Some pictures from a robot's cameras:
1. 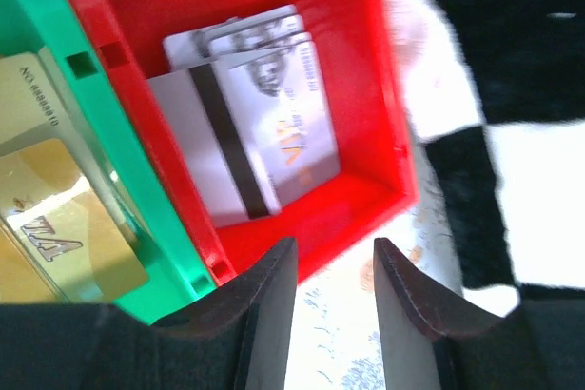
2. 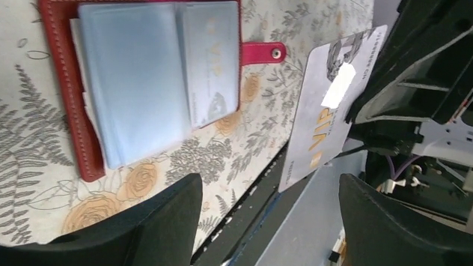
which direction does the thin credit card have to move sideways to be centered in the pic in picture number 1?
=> Right.
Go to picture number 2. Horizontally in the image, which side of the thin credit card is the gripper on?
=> Left.
